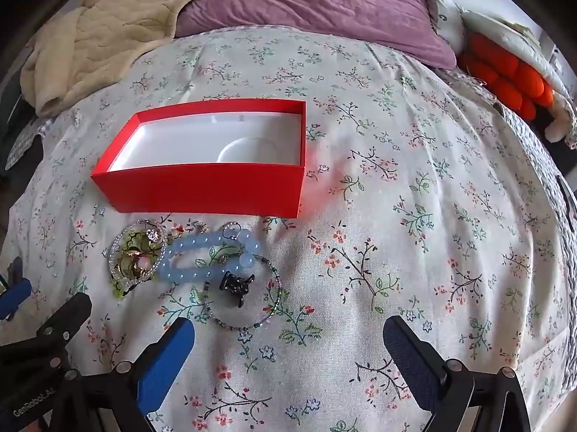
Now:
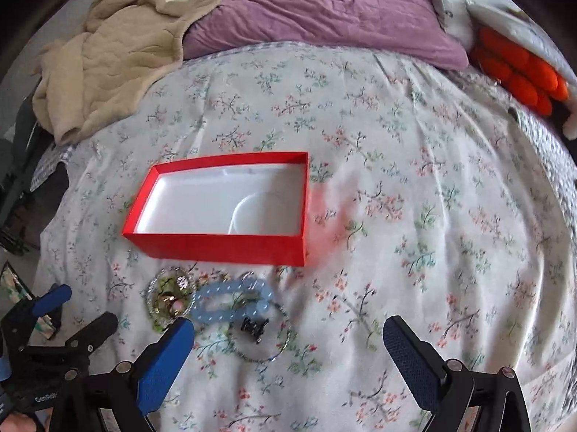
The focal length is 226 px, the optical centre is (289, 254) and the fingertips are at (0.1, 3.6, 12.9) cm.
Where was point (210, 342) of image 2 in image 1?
[180, 306]
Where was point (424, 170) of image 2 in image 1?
[415, 142]
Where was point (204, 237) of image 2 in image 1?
[187, 168]
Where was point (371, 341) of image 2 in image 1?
[376, 302]
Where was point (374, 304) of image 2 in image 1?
[376, 262]
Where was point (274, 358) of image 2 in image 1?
[261, 324]
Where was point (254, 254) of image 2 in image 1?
[239, 201]
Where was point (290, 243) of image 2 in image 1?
[286, 178]
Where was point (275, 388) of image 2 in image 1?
[264, 364]
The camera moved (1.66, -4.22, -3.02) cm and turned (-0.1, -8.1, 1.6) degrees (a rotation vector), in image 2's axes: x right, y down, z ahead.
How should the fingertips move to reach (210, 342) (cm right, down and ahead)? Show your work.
Same point in image 1: (180, 306)
Lens distortion: too large to triangulate
Estimated depth: about 19.2 cm
Right of the camera: about -7.4 cm
Down from the camera: about 8.3 cm
From the fingertips = (right, down, depth) - fingertips = (-7.4, 8.3, 19.2) - (0.1, 3.6, 12.9) = (-7.5, 4.7, 6.3) cm
Would the fingertips close on that exact spot? no
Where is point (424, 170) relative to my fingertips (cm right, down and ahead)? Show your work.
Same point in image 1: (415, 142)
Lens distortion: too large to triangulate
Estimated depth: about 23.7 cm
Right of the camera: about 17.3 cm
Down from the camera: about -10.7 cm
From the fingertips = (right, down, depth) - fingertips = (17.3, -10.7, 23.7) - (0.1, 3.6, 12.9) = (17.2, -14.3, 10.8) cm
Would the fingertips close on that exact spot? no
